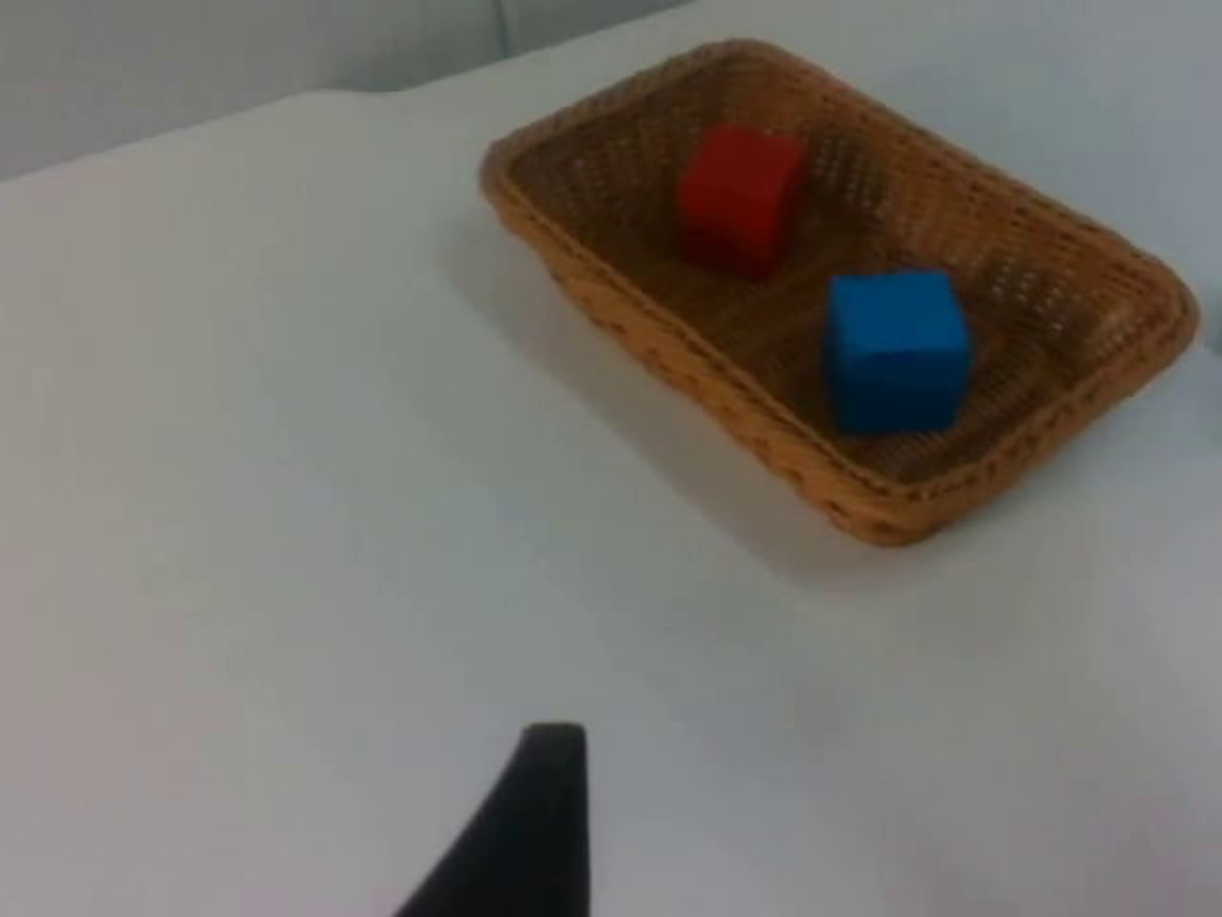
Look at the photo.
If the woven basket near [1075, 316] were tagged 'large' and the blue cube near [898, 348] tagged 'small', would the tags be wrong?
No.
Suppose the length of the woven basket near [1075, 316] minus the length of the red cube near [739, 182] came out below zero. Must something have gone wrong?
Yes.
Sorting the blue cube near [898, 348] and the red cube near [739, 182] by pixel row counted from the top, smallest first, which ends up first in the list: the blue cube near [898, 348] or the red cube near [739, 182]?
The red cube.
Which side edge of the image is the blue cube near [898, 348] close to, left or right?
Right.
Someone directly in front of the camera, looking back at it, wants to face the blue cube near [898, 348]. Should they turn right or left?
Left.
